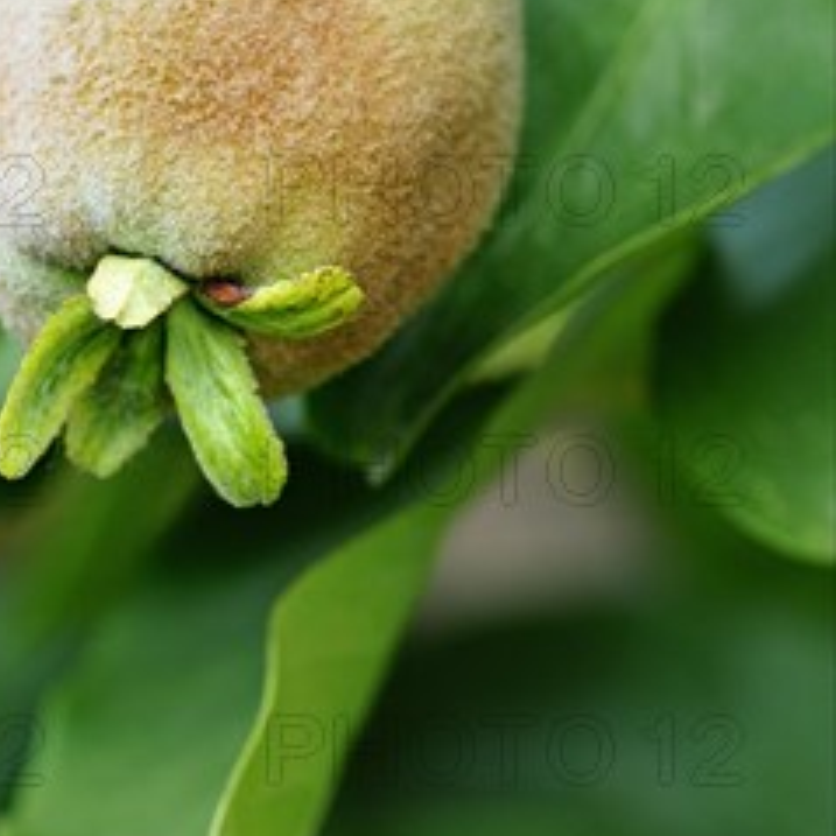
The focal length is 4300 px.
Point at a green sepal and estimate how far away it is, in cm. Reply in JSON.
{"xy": [222, 407], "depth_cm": 25.2}
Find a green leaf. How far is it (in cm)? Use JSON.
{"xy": [211, 774], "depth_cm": 32.1}
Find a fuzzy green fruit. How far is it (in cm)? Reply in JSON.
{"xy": [239, 15], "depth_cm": 25.4}
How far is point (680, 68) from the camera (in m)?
0.30
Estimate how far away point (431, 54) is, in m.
0.26
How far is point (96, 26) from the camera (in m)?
0.25
